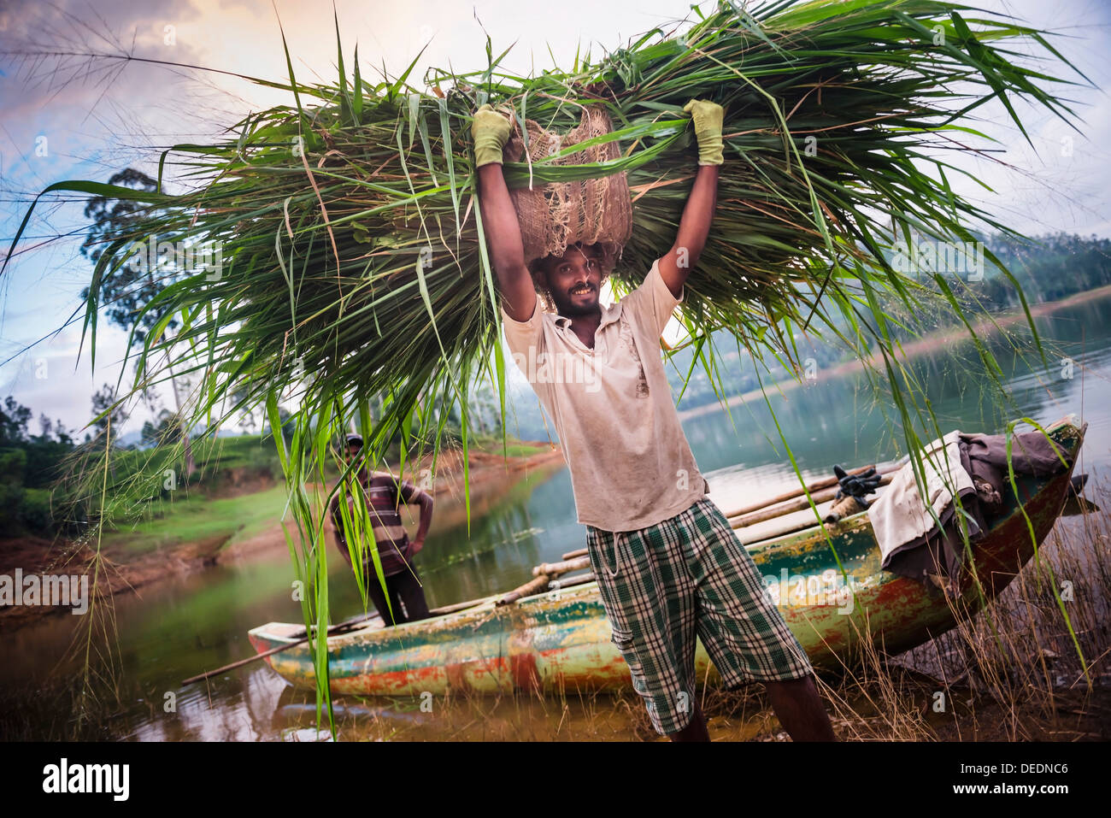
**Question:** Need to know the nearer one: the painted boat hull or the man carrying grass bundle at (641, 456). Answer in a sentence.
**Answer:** The man carrying grass bundle is nearer the lens.

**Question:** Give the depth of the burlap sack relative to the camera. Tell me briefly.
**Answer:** About 1.95 meters.

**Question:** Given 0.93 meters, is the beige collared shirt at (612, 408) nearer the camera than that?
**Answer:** No.

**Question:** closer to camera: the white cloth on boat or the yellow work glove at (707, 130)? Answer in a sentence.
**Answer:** I'd say the yellow work glove.

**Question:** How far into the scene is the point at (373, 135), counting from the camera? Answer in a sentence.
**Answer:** It's about 2.01 meters away.

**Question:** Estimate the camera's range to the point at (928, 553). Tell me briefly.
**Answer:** 2.81 meters.

